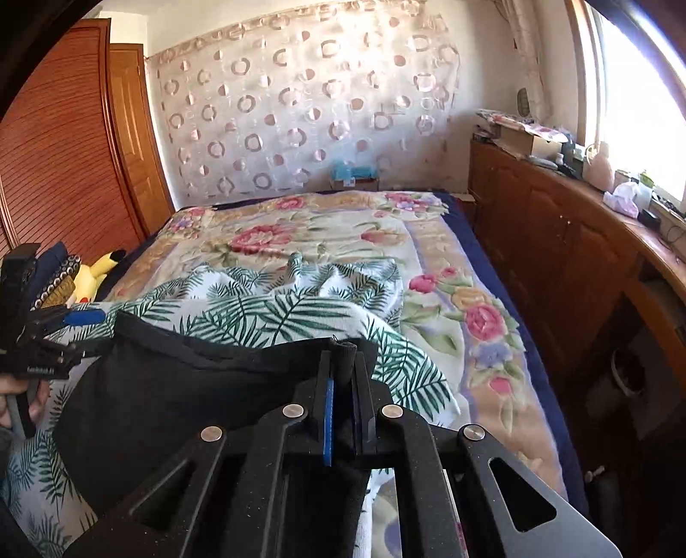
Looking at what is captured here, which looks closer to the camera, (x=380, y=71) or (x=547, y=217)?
(x=547, y=217)

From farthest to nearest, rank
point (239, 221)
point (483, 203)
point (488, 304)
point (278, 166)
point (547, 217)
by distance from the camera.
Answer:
point (278, 166), point (483, 203), point (239, 221), point (547, 217), point (488, 304)

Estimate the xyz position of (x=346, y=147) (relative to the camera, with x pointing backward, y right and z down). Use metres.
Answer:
(-1.645, 0.047, -1.013)

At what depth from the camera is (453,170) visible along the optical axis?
1.65m

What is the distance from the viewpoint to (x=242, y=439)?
0.221ft

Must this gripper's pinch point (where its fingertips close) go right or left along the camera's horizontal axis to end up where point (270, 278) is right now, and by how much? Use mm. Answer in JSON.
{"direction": "left", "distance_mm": 216}

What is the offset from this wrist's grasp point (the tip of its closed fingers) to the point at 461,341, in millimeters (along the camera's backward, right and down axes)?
(-456, 288, 74)

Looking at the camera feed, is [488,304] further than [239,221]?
No

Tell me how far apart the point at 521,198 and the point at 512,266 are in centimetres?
37.7

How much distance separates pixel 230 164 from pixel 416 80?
4.737 ft

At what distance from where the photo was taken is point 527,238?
1.06 meters

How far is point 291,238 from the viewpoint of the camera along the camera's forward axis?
1.02m

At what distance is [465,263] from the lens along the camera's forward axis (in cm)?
83.2

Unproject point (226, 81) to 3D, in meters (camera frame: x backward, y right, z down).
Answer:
(-1.292, -0.784, -1.479)

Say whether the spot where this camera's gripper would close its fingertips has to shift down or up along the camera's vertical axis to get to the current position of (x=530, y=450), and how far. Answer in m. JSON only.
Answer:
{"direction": "down", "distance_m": 0.263}

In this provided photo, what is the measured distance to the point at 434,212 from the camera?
1100 mm

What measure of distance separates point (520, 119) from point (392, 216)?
4.114 feet

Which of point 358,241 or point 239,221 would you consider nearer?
point 358,241

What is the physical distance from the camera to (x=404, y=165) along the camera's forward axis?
167.1 cm

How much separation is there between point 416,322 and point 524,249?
921 millimetres

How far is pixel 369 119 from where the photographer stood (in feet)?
4.92

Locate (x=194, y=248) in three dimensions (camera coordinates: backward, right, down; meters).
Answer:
(-1.042, -0.637, -0.204)

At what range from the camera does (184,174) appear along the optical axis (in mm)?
1748

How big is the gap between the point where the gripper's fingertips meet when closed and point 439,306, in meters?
0.62

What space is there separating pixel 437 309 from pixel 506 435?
374 millimetres

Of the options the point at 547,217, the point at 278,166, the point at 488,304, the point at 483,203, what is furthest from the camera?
the point at 278,166

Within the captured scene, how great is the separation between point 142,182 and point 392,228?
1852 millimetres
